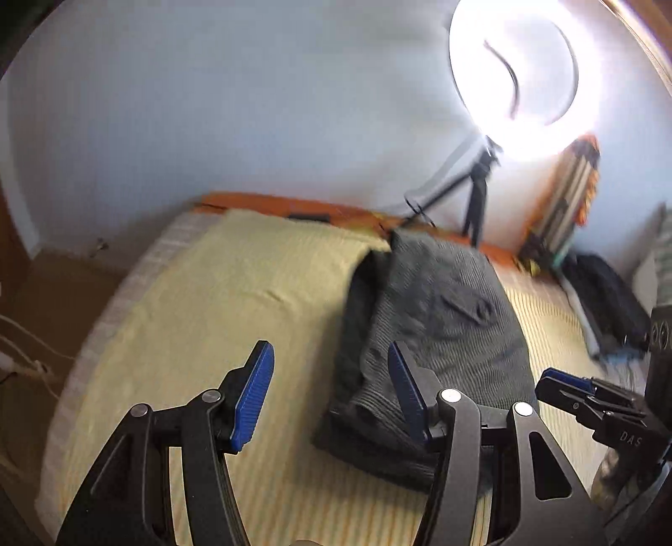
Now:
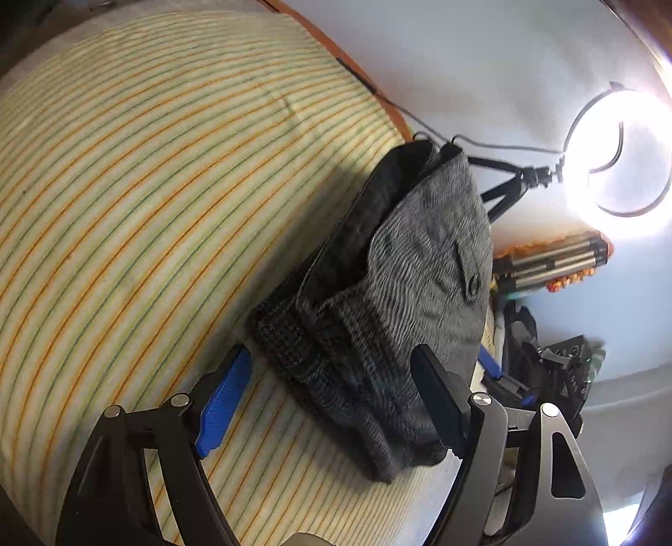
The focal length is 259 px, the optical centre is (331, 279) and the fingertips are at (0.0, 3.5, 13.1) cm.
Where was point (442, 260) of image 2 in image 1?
[437, 322]
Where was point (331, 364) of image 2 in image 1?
[372, 441]
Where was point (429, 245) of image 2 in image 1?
[418, 322]
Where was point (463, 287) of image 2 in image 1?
[472, 320]
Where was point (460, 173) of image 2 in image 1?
[408, 251]
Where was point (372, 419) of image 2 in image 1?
[416, 465]
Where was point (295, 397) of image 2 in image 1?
[363, 469]
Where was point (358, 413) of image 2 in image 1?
[403, 465]
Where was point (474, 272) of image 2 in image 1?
[476, 301]
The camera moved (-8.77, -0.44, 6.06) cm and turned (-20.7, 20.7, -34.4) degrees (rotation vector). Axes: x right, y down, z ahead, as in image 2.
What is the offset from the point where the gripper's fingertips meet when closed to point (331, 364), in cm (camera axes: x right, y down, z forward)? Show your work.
In image 1: (372, 441)
Lens distortion: too large to triangulate
Depth ≈ 11.4 cm
Right of the camera ≈ 0.0 cm
Down from the camera ≈ 3.9 cm
From the fingertips = (right, down, depth) − fingertips = (0.0, 3.9, 11.4) − (0.0, 3.5, 13.1) = (0.0, 0.4, -1.7) cm
If I closed now, would that point be between the fingertips? yes
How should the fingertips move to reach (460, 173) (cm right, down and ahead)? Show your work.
In image 1: (408, 251)
Lens distortion: too large to triangulate
Depth ≈ 17.3 cm
Right of the camera ≈ 10.1 cm
Down from the camera ≈ -8.3 cm
From the fingertips = (right, down, depth) − fingertips = (10.1, -8.3, 17.3) − (0.0, 3.5, 13.1) = (10.1, -11.8, 4.2) cm
If I closed now, would that point be between the fingertips? no
